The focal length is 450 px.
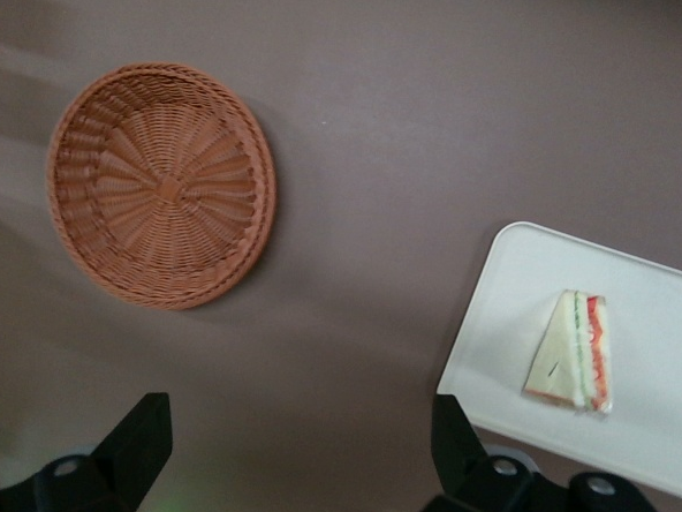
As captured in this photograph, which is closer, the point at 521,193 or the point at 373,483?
the point at 521,193

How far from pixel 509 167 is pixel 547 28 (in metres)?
0.161

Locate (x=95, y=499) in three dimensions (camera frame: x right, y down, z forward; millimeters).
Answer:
(-50, 50, 90)

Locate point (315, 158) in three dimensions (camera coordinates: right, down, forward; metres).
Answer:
(-0.033, -0.122, 0.559)

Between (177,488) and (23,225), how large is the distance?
1.426 feet

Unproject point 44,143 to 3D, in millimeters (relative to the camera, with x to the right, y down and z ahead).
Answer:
(-401, -152, 598)

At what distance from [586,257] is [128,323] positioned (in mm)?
607

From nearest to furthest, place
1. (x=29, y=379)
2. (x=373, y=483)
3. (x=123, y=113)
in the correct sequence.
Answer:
(x=123, y=113)
(x=373, y=483)
(x=29, y=379)

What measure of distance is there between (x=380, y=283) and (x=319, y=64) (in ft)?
0.921

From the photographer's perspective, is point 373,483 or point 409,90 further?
point 373,483

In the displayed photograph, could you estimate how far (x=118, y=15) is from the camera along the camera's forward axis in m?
0.563

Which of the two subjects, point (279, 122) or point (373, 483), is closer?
point (279, 122)

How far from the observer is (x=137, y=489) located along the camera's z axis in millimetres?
124

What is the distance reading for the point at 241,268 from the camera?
1.744 feet

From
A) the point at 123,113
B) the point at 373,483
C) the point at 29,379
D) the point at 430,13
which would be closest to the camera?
the point at 430,13

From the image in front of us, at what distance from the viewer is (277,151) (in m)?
0.563

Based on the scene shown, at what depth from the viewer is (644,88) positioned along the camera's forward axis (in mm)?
508

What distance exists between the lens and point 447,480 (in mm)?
128

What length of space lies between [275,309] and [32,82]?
17.38 inches

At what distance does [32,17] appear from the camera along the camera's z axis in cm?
57.6

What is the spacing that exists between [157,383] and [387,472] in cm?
34.4

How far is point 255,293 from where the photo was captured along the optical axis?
23.32 inches

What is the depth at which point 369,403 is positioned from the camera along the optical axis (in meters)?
0.596
